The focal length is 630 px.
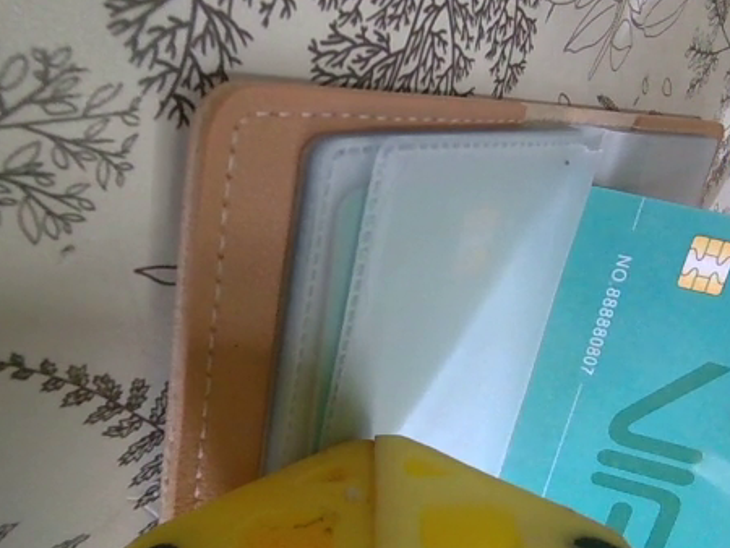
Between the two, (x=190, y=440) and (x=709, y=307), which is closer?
(x=190, y=440)

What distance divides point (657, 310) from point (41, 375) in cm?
10.8

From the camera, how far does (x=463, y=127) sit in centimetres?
8.9

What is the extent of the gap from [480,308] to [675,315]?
4.6cm

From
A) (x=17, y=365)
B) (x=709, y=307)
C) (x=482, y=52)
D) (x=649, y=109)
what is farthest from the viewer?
(x=649, y=109)

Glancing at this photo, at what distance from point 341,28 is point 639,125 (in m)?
0.09

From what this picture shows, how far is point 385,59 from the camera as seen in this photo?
80 millimetres

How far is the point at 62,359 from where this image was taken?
2.57 inches

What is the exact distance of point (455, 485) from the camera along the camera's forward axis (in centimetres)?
7.7

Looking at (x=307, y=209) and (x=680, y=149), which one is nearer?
(x=307, y=209)

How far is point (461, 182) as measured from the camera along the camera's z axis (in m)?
0.09

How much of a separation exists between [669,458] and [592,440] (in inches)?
0.62

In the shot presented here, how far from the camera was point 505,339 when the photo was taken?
4.59 inches

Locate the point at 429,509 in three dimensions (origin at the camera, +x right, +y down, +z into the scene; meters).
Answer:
(0.007, 0.027, 0.073)

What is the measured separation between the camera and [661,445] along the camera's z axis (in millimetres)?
134

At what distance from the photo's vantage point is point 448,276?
9.4cm

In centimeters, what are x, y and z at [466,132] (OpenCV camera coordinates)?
(1.4, -2.0, 8.7)

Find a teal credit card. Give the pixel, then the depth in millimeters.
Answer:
(651, 386), 130 millimeters
